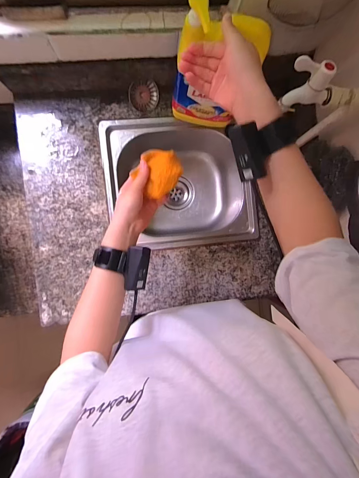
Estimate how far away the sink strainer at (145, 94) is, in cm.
61.2
